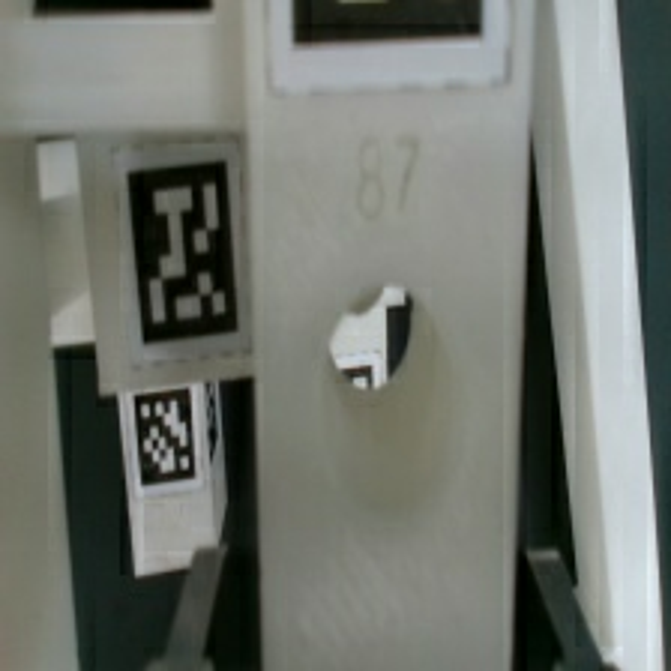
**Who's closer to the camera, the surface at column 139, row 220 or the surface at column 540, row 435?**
In this photo, of the surface at column 139, row 220 and the surface at column 540, row 435, the one closer to the camera is the surface at column 139, row 220.

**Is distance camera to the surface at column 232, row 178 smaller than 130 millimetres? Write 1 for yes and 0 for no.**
1

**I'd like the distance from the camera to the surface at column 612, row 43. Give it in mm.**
The range from the camera to the surface at column 612, row 43 is 162 millimetres.

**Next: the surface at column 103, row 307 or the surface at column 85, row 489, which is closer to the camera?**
Comparing how far the surface at column 103, row 307 and the surface at column 85, row 489 are from the camera, the nearer is the surface at column 103, row 307.

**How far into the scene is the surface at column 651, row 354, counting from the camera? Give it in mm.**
The camera is separated from the surface at column 651, row 354 by 208 millimetres.

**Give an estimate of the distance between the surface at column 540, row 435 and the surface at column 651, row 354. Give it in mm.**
The estimated distance from the surface at column 651, row 354 to the surface at column 540, row 435 is 51 millimetres.

